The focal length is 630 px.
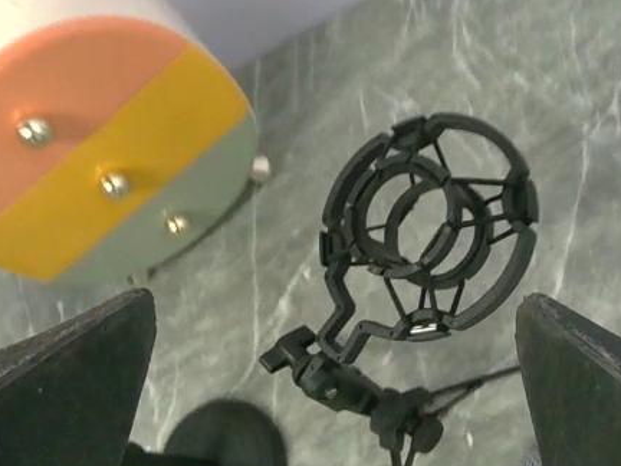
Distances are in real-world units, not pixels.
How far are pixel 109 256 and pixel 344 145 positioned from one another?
22.2 centimetres

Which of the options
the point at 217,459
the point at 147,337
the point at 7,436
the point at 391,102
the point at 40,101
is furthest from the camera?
the point at 391,102

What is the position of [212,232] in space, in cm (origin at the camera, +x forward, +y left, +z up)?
(59.3, 9.1, 0.1)

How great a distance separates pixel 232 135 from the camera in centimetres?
50.6

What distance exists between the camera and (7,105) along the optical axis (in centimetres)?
40.0

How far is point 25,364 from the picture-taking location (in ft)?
0.32

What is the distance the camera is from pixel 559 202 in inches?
17.96

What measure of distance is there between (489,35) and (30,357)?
0.52m

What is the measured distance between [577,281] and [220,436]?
292mm

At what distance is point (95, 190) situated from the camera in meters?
0.47

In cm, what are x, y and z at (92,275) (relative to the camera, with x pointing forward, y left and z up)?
(54.1, 18.2, -3.6)

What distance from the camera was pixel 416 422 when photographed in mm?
367

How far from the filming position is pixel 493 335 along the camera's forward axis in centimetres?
44.2

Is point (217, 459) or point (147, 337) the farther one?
point (217, 459)

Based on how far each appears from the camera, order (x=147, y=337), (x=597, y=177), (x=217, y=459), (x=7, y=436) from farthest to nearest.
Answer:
(x=217, y=459)
(x=597, y=177)
(x=147, y=337)
(x=7, y=436)

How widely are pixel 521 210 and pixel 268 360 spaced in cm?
13.1

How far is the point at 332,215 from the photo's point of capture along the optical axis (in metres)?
0.29

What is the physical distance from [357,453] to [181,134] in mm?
270

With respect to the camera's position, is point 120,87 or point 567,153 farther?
point 567,153

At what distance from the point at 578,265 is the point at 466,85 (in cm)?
18.9

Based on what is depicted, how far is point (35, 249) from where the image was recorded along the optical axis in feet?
1.61

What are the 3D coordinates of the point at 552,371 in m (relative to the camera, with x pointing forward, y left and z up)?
(0.117, -0.047, -0.027)
